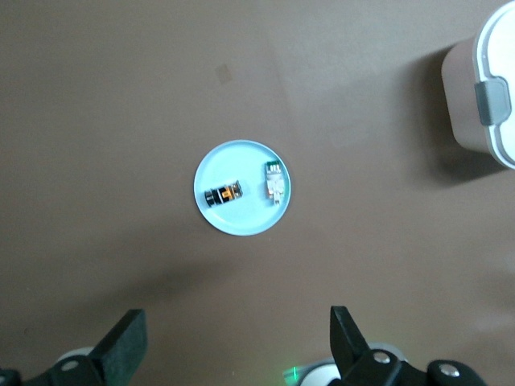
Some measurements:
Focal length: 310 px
Question: For this image, determine the depth of the white box. Reply in plain English.
Answer: About 423 millimetres from the camera.

Question: How wide should I open the fingers to get around the light blue plate? Reply in plain English.
Answer: Around 188 millimetres, I'd say.

Question: Depth of the orange switch from the viewer? Reply in plain English.
Answer: Somewhere near 597 millimetres.

